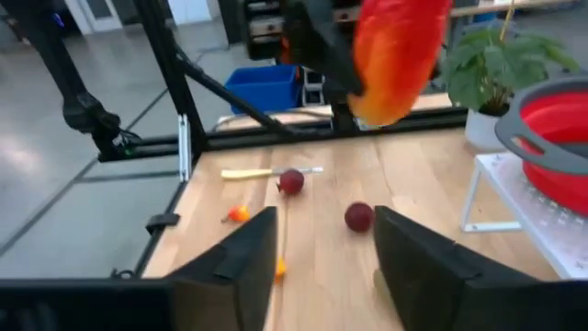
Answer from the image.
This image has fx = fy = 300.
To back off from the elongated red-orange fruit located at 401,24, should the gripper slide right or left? left
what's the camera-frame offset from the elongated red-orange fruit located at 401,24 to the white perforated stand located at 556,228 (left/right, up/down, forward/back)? 193 millimeters right / 137 millimeters down / 120 millimeters forward
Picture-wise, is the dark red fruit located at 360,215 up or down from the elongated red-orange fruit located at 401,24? down
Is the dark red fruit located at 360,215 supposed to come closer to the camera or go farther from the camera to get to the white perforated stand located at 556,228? closer
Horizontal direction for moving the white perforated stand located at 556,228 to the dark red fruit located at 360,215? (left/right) left
